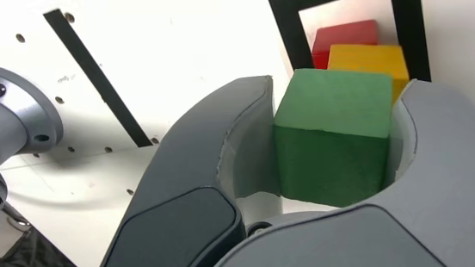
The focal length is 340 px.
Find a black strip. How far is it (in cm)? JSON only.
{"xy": [54, 17], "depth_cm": 28.1}
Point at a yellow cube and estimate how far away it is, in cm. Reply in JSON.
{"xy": [373, 58], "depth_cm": 18.2}
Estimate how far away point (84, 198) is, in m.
0.433
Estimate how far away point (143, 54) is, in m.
0.284
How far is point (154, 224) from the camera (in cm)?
6.8
